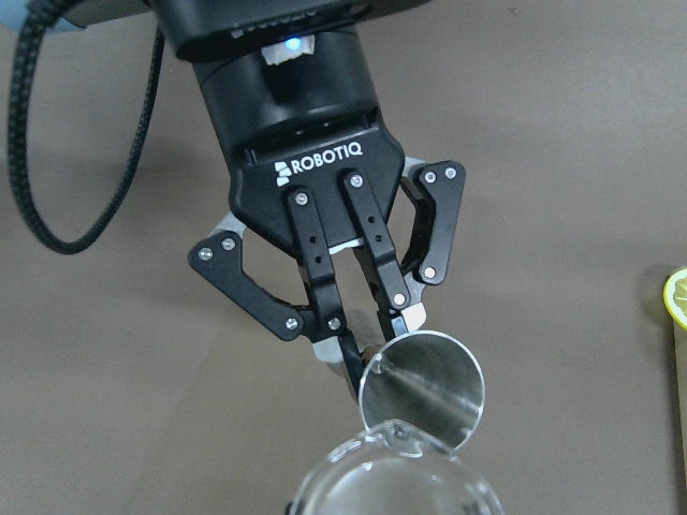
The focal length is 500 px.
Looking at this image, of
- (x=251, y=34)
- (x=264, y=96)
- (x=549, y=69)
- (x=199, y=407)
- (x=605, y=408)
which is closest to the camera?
(x=251, y=34)

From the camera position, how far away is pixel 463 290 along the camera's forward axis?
1.321 ft

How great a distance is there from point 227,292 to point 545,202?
0.335 meters

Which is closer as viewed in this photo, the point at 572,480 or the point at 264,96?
the point at 264,96

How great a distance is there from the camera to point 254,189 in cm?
19.8

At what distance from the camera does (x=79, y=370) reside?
357mm

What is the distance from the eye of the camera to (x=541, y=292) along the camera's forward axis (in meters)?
0.408

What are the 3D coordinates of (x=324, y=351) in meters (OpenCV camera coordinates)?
(-0.009, 0.041, 0.210)

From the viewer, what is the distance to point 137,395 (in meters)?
0.354

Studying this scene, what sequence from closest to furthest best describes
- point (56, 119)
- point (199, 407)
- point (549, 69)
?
point (199, 407) → point (56, 119) → point (549, 69)

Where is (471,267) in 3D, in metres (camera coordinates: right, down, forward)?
(0.105, 0.010, 0.410)

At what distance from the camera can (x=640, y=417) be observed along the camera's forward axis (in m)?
0.378

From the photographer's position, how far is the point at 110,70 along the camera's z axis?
0.447m

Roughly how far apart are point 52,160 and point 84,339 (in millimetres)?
158

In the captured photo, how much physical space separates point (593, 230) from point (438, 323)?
0.544 ft

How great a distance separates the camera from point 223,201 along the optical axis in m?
0.412

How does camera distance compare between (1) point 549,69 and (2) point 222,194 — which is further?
(1) point 549,69

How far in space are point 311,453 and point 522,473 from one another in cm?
15.2

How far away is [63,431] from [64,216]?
0.165 meters

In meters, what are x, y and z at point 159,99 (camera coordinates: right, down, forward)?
(-0.165, -0.139, 0.441)

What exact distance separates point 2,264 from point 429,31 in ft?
1.417

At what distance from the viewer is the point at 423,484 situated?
0.134 m
